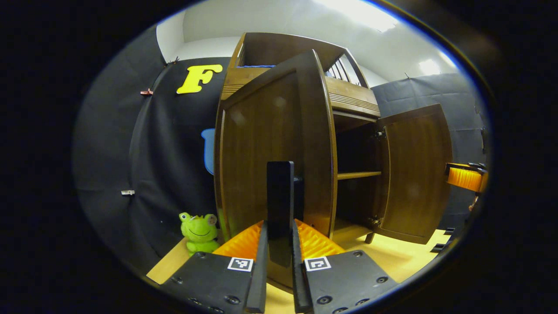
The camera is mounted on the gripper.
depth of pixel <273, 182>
12.2 cm

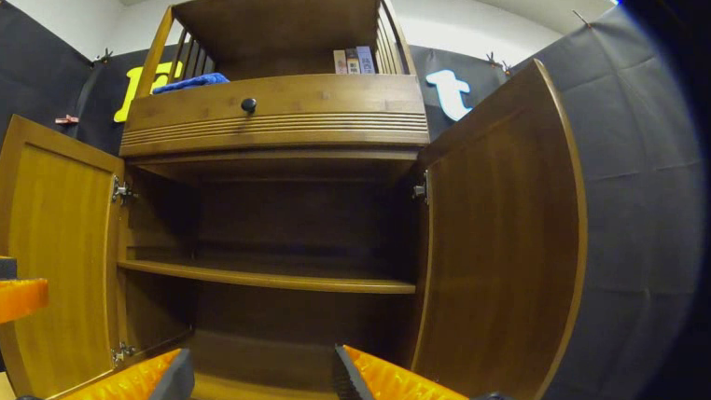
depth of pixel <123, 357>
37.3 cm

